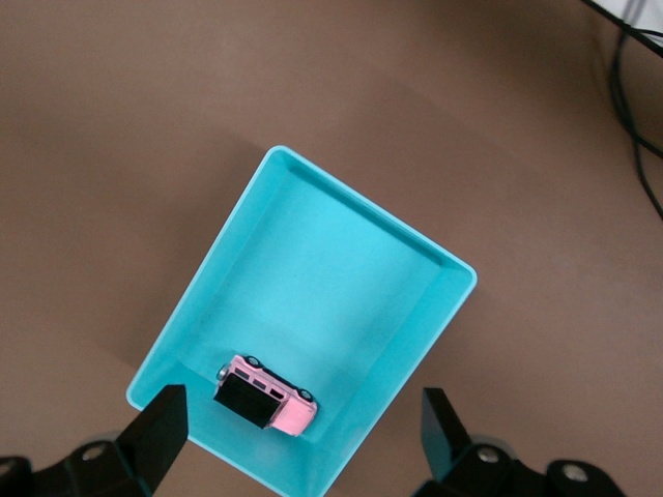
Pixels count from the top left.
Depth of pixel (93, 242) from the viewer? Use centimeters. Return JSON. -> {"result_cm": 49.2}
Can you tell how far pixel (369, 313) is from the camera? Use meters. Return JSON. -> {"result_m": 0.491}
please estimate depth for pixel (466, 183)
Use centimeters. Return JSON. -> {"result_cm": 46.9}
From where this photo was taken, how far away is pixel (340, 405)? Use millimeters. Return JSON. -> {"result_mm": 510}
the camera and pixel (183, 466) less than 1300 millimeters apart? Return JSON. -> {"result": true}
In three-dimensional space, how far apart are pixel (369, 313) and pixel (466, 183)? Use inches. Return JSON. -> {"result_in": 7.6}
